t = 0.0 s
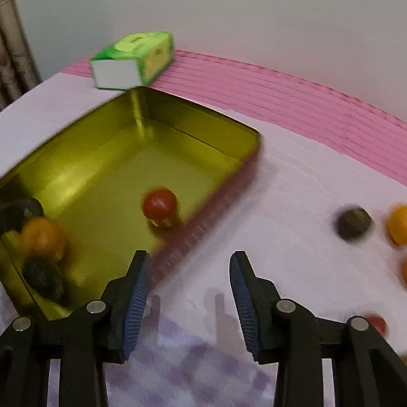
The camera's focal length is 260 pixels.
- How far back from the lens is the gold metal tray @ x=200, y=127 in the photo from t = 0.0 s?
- 26.7 cm
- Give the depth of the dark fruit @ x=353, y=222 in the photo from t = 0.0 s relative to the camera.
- 18.5 cm
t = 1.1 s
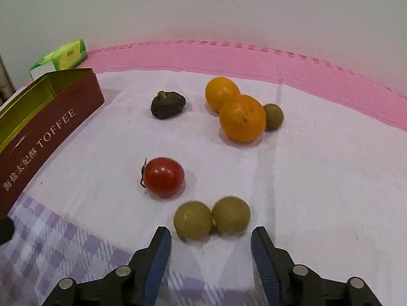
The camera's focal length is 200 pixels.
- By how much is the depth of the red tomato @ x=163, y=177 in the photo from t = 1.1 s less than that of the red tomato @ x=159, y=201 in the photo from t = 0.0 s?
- 7.0 cm
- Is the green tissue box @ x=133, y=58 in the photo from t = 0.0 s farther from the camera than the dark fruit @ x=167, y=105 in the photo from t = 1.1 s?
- yes
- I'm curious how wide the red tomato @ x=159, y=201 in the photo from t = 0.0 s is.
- 3.0 cm
